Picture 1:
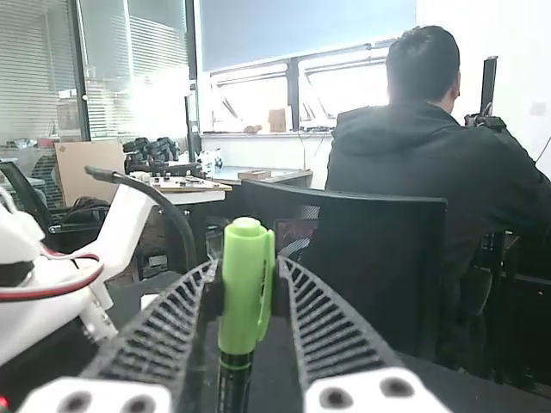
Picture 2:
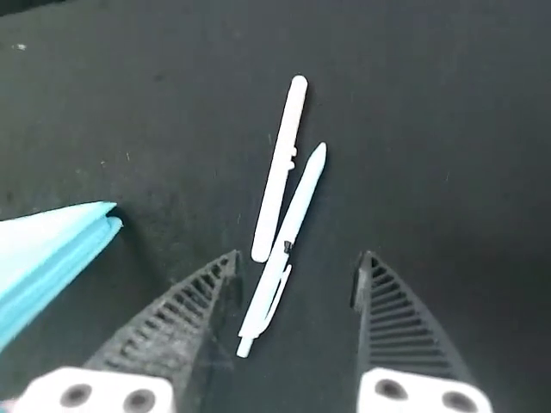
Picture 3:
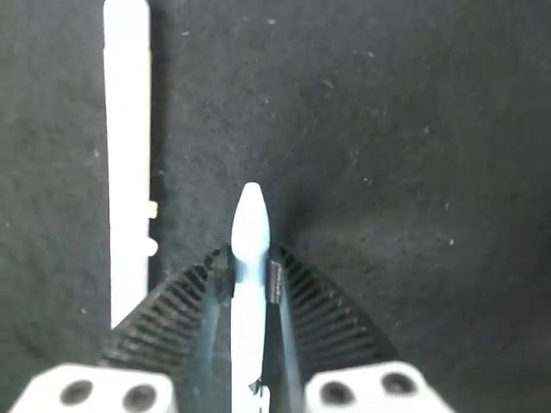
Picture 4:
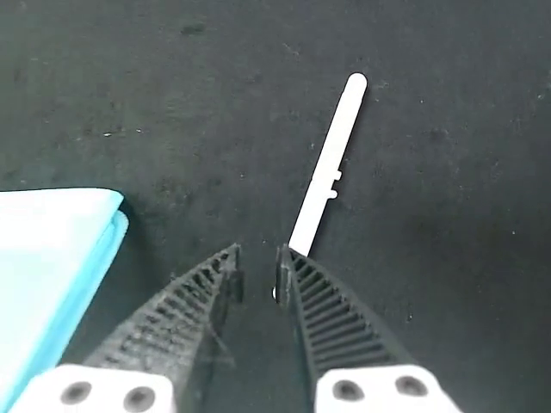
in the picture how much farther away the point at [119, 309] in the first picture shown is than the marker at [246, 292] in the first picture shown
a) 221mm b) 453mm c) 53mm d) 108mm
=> b
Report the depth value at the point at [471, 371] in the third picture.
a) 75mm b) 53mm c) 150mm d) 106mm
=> c
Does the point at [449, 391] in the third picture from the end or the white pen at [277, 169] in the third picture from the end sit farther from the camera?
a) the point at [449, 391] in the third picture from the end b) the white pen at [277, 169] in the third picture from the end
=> b
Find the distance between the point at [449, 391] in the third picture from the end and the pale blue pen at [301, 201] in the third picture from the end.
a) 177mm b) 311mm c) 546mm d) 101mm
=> a
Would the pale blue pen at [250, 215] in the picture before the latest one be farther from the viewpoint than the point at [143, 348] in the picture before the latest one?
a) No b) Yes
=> b
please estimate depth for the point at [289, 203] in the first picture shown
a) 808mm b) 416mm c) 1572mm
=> a
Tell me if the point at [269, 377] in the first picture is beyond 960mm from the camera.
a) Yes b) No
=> b
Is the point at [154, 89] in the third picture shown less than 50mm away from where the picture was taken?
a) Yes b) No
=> b
